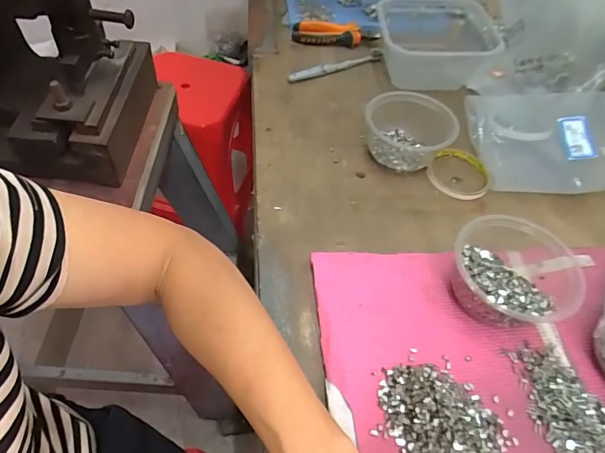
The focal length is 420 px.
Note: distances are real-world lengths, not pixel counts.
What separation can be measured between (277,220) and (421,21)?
0.494 m

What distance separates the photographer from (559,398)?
1.277 feet

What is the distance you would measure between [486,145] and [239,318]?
1.480 ft

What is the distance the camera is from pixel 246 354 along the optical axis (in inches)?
11.43

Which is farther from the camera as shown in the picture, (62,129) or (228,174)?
(228,174)

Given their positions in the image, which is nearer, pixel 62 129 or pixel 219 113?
pixel 62 129

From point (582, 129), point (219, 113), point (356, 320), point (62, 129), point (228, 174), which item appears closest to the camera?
point (356, 320)

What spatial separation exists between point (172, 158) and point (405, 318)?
0.549 metres

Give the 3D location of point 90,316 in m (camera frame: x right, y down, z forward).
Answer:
(-0.544, 0.232, 1.038)

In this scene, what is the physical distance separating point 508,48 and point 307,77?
1.120ft

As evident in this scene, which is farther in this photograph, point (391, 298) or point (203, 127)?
point (203, 127)

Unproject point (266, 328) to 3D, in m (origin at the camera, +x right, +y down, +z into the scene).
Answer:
(-0.027, 0.076, 0.309)

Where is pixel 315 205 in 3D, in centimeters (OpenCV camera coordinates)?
(1.5, -2.5, 52.1)

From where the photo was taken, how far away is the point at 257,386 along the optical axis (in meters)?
0.281

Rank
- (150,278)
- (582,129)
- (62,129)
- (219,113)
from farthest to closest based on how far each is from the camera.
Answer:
(219,113), (582,129), (62,129), (150,278)

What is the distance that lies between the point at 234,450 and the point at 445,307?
744mm

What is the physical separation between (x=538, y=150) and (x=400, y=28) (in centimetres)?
33.4

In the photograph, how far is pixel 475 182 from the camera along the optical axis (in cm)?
57.7

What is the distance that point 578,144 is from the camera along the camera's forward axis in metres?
0.602

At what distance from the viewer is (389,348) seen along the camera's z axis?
40.8 centimetres

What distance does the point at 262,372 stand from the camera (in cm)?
28.6

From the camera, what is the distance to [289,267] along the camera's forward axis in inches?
18.44

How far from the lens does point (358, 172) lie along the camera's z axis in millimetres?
566
